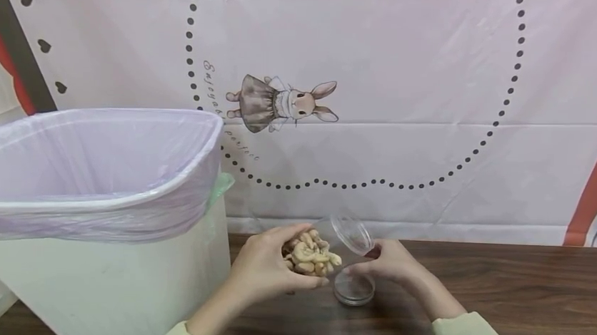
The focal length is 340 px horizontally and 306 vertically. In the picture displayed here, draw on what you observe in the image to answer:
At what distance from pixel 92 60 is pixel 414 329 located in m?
0.633

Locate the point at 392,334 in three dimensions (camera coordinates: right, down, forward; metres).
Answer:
(0.132, 0.259, 0.447)

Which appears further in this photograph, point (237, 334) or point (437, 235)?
point (437, 235)

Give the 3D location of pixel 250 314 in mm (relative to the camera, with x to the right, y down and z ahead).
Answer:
(-69, 237, 475)

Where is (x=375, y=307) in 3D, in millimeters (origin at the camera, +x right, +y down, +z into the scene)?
(115, 232, 482)

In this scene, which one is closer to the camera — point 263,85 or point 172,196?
point 172,196

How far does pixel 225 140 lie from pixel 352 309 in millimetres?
355

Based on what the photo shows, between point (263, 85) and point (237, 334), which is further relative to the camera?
point (263, 85)

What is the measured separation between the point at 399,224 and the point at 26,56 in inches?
26.01

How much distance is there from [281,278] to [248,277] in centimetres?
3.4

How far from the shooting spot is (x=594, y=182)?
1.788 ft

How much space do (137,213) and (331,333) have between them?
0.325 m

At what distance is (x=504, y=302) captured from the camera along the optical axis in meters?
0.473

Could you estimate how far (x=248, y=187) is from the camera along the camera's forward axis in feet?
1.993

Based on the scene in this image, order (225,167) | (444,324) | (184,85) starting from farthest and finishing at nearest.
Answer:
(225,167), (184,85), (444,324)

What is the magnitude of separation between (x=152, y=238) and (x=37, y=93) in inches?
16.43

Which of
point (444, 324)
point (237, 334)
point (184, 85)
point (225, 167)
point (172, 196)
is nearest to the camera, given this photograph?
point (172, 196)

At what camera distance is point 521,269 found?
53.4cm

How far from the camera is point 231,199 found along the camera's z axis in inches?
24.51

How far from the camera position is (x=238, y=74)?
521 millimetres

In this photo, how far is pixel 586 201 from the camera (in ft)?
1.834

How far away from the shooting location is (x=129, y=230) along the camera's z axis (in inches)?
11.18

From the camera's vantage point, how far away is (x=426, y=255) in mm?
585
